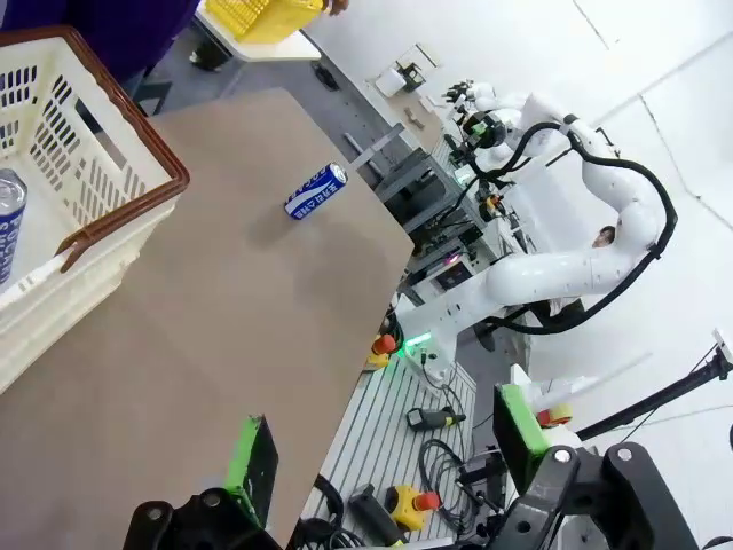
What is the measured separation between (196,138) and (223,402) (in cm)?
43.4

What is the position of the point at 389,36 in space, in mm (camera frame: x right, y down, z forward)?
(249, -2105, 3097)

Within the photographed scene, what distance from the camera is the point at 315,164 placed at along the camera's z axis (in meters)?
0.859

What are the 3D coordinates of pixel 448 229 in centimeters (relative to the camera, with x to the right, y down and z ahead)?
(51.7, -32.1, 239.7)

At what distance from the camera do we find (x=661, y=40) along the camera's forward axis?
2.452m

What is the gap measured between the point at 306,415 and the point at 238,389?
0.110 metres

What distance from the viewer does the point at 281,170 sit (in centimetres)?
76.0

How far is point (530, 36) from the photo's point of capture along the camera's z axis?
282.1 centimetres

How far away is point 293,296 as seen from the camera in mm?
632

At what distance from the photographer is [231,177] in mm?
653

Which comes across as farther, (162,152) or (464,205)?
(464,205)

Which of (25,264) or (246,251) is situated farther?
(246,251)

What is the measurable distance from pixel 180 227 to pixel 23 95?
27.8 centimetres

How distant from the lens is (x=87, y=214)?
37.6 centimetres

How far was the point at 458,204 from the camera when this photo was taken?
2.134 meters

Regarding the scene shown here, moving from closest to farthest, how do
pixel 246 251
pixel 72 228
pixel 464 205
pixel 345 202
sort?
pixel 72 228 < pixel 246 251 < pixel 345 202 < pixel 464 205

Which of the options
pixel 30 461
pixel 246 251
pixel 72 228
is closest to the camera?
pixel 30 461

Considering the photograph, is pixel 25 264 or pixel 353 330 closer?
pixel 25 264

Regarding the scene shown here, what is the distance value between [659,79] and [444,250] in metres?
2.666

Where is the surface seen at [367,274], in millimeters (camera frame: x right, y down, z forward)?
(13, -19, 815)

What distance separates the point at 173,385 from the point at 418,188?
7.036 feet

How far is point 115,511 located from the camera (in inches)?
11.71

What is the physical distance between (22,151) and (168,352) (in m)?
0.301
